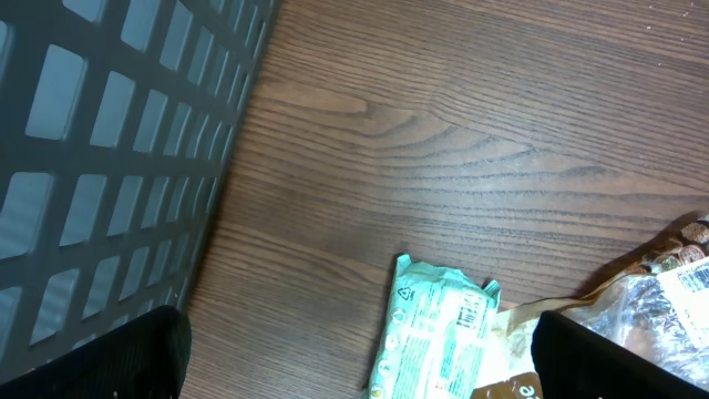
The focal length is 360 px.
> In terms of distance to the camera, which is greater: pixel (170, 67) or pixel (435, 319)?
pixel (435, 319)
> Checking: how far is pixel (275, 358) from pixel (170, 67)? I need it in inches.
9.0 in
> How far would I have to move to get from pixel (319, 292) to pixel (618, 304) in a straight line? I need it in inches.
8.4 in
